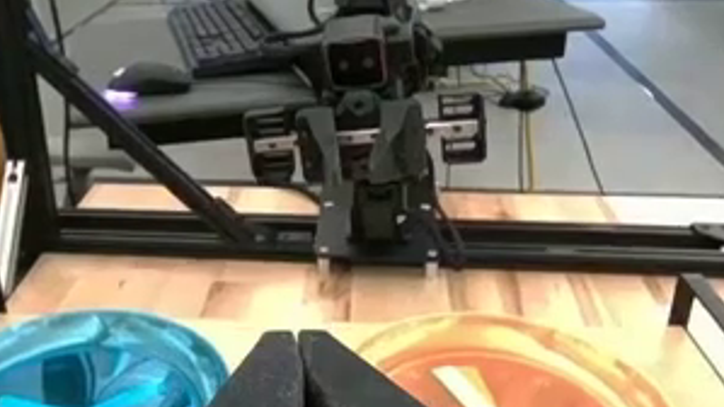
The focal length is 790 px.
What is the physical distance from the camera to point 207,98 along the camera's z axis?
1087mm

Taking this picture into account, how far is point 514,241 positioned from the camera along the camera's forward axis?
84.5cm

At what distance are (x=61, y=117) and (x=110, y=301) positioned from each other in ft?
0.903

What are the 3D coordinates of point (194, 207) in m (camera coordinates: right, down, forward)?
(-0.175, 0.004, 0.796)

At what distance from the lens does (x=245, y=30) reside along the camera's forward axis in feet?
4.294

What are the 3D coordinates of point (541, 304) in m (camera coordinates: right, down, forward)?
(0.162, 0.094, 0.762)

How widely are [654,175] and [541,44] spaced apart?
204.4cm

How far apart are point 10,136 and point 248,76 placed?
19.08 inches

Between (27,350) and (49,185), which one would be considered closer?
(27,350)

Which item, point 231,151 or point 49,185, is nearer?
point 49,185

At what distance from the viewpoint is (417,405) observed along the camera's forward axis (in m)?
0.081

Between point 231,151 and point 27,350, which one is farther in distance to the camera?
point 231,151

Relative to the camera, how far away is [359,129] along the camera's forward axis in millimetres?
613

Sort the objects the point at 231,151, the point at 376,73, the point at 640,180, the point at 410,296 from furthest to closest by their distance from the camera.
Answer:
the point at 640,180
the point at 231,151
the point at 410,296
the point at 376,73

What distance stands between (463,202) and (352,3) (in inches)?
14.02

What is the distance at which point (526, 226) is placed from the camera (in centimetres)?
86.1

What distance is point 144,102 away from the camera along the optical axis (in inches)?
41.61

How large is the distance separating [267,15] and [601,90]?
2.952 metres

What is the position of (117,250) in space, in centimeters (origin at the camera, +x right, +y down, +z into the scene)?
(-26.4, 5.1, 81.3)

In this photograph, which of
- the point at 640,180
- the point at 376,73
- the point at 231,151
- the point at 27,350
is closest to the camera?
the point at 27,350

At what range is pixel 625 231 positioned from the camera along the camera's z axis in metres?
0.860

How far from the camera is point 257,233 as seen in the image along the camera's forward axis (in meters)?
0.823

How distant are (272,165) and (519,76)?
3.161ft
